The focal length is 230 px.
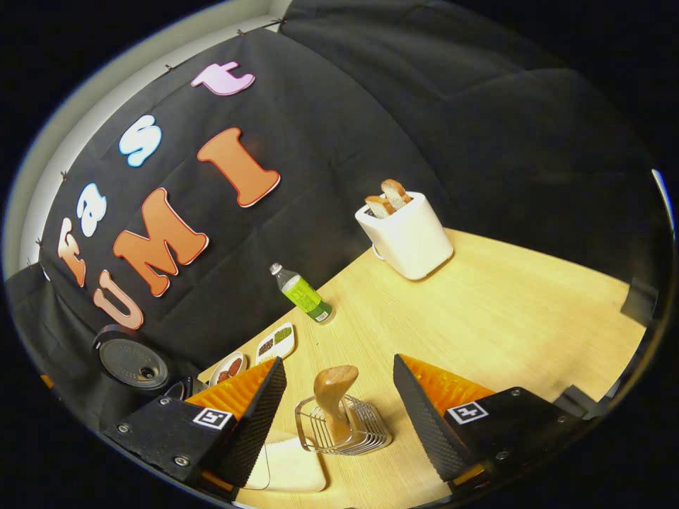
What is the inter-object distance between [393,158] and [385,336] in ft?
2.230

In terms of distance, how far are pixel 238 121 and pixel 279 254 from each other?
1.833 ft

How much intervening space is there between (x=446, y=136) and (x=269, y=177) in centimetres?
60.5

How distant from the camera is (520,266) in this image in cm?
28.7

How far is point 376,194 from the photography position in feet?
2.532

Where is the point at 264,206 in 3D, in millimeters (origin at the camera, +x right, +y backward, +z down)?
(-243, -699, -180)

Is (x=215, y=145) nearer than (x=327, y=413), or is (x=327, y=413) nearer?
(x=327, y=413)

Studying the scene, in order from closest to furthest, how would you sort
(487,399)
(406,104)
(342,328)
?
(487,399) → (342,328) → (406,104)

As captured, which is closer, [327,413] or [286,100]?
[327,413]

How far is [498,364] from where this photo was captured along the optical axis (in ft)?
0.643

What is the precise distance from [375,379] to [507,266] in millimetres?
309

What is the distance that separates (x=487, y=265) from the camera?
350 mm

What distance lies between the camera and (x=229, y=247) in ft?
2.321

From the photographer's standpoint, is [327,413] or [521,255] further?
[521,255]

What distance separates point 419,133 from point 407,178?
20.3 cm

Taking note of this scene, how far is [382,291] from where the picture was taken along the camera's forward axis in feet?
1.711

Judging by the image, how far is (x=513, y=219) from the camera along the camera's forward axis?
0.615 m

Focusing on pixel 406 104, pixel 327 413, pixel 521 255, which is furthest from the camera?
pixel 406 104

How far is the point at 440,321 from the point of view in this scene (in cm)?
32.9

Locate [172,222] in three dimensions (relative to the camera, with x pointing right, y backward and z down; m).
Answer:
(-0.578, -0.623, -0.131)

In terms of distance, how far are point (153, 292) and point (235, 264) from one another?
0.404 m

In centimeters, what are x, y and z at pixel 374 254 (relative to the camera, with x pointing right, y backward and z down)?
(11.3, -73.0, -0.1)

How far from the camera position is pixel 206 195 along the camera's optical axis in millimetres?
637
